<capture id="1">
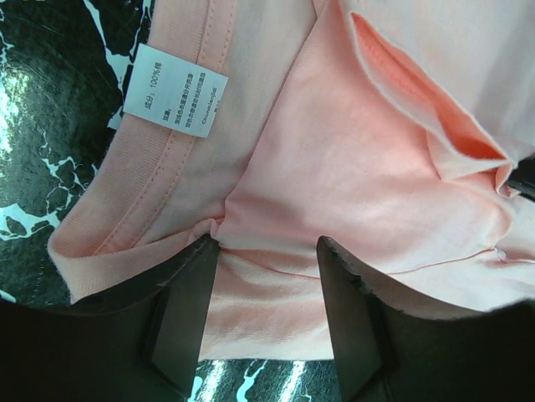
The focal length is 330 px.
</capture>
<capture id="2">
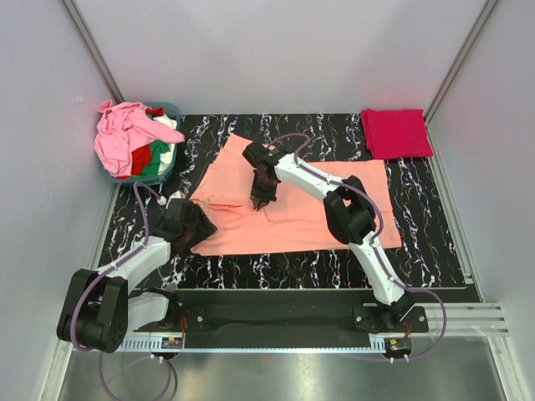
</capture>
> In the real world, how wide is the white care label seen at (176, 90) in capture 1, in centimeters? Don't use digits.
Three centimetres
